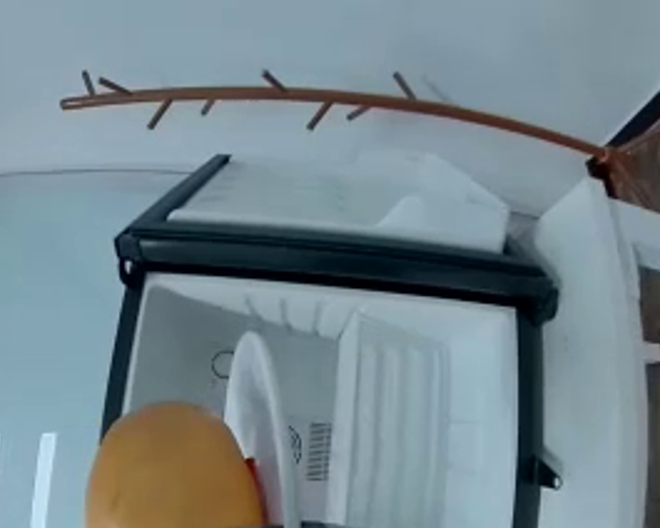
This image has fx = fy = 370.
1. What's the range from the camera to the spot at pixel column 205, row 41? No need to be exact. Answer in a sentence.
That's 87 centimeters.
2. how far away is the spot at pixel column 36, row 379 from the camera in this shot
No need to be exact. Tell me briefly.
About 74 centimeters from the camera.
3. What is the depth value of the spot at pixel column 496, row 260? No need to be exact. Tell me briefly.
Roughly 39 centimeters.
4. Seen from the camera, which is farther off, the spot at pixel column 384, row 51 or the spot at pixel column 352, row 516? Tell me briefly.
Probably the spot at pixel column 384, row 51.
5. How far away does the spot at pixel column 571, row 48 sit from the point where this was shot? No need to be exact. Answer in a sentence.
The camera is 85 centimeters from the spot at pixel column 571, row 48.
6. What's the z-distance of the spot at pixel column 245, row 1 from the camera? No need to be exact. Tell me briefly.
Approximately 80 centimeters.
